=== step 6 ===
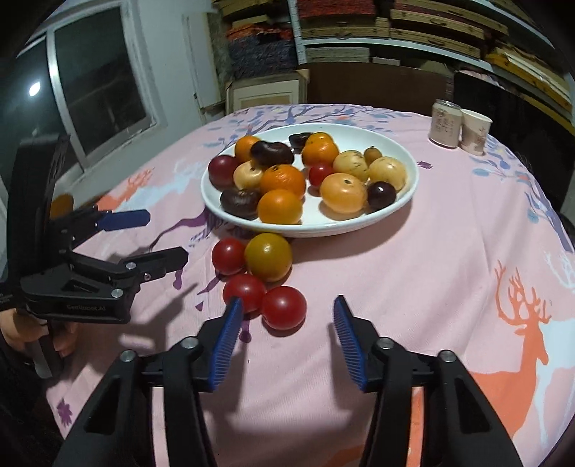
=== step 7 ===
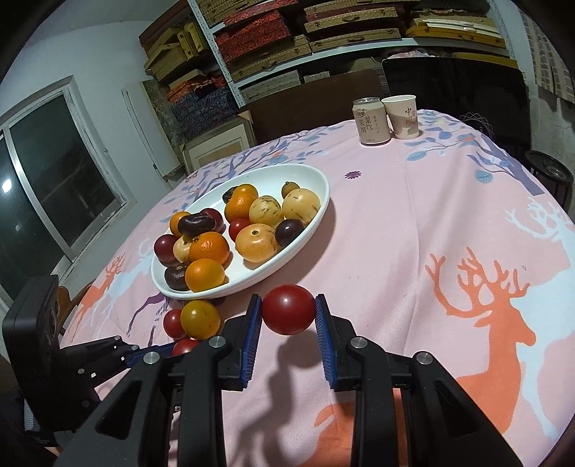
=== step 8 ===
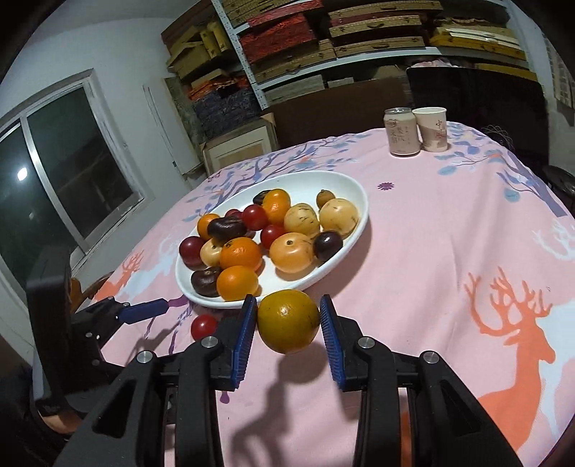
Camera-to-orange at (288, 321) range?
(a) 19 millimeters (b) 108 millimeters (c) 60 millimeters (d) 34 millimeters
b
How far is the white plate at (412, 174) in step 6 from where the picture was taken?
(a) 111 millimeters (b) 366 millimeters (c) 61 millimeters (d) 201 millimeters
d
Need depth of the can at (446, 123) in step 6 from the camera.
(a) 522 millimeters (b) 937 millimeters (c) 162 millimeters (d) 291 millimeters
d
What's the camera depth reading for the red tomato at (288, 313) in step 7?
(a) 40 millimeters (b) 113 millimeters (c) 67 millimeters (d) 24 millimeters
b
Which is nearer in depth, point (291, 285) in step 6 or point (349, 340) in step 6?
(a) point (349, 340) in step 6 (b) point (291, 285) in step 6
a
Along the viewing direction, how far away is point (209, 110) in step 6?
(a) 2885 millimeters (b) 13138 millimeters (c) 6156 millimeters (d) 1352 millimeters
d
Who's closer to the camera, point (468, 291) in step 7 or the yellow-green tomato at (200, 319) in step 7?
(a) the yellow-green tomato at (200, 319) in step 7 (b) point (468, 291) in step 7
b
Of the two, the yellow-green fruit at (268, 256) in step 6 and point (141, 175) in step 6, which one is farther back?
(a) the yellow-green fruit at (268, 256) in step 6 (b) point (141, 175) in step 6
b
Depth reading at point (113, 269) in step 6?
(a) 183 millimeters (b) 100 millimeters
b
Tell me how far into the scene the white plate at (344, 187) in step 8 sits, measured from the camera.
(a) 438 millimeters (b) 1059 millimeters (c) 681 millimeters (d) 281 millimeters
d
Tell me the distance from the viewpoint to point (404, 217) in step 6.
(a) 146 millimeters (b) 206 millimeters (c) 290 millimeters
b
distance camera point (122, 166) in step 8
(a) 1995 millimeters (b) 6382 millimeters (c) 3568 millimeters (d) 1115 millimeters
d
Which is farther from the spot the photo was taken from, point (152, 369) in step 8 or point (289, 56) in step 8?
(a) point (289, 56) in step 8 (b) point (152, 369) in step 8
a
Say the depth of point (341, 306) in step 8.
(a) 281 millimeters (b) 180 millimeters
b
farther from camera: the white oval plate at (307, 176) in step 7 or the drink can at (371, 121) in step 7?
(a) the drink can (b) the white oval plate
a
